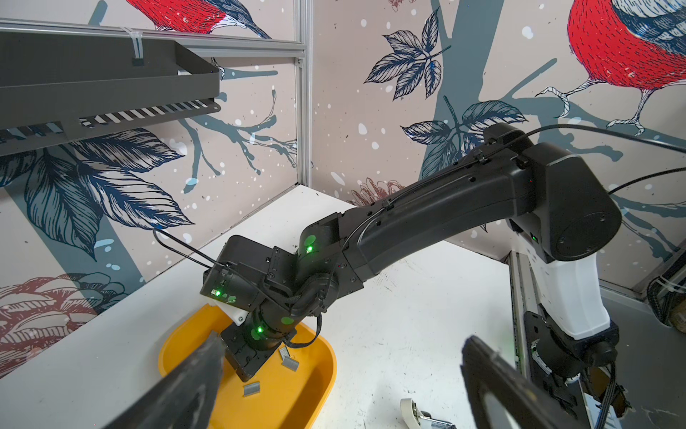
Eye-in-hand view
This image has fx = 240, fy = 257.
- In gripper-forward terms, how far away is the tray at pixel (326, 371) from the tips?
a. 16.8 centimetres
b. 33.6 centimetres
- a.
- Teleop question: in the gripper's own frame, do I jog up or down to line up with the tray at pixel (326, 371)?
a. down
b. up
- a.
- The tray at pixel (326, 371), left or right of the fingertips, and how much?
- 2.0 centimetres to the left.
